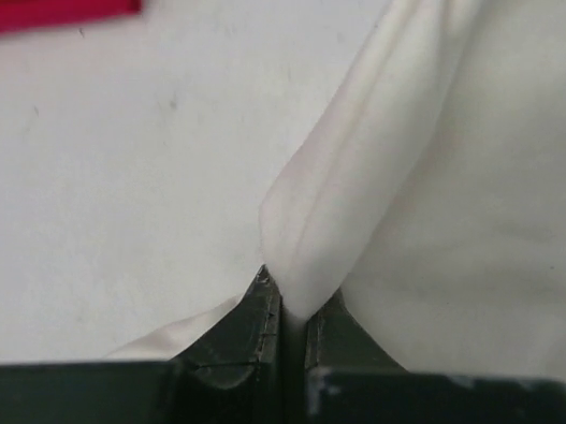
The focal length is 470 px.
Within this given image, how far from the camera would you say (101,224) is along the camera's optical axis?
0.269 metres

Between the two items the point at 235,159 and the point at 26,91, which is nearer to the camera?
the point at 235,159

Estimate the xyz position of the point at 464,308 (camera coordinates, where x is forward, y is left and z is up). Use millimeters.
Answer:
(172, -70, -37)

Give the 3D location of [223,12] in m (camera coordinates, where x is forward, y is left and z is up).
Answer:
(0.229, 0.028, 0.096)

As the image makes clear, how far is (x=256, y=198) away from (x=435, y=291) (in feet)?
0.316

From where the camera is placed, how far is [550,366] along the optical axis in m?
0.161

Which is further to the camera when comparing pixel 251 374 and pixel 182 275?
pixel 182 275

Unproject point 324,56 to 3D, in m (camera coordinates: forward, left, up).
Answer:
(0.209, -0.019, 0.069)

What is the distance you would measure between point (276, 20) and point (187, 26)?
49 millimetres

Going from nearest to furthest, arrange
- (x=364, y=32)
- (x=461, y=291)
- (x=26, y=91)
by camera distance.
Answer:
(x=461, y=291)
(x=364, y=32)
(x=26, y=91)

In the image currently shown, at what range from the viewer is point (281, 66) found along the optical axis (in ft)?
0.714

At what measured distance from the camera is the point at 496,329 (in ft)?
0.545

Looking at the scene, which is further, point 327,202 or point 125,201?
point 125,201

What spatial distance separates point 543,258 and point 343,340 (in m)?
0.101

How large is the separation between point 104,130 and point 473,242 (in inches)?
7.99

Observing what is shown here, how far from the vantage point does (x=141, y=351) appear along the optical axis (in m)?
0.251

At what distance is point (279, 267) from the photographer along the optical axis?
0.138 metres

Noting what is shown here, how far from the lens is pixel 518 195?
15.0 centimetres

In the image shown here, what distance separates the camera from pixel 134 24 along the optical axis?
9.90 inches

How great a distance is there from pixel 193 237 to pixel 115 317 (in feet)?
0.238

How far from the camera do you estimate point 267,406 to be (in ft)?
0.240

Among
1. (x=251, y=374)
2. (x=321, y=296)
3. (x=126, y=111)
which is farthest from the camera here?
(x=126, y=111)

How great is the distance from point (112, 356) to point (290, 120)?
167 mm
